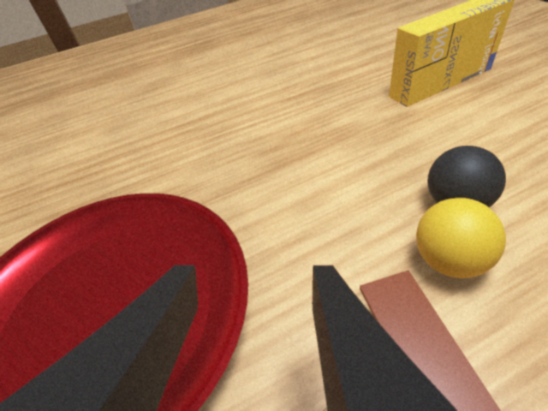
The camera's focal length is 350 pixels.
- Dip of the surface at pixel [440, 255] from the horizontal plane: 77°
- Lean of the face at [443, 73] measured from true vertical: 0°
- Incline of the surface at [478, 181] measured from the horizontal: 49°
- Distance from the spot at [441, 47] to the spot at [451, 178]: 139 millimetres
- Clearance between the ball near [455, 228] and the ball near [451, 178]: 5 millimetres
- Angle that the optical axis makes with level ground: 46°
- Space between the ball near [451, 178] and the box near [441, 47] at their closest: 92 millimetres
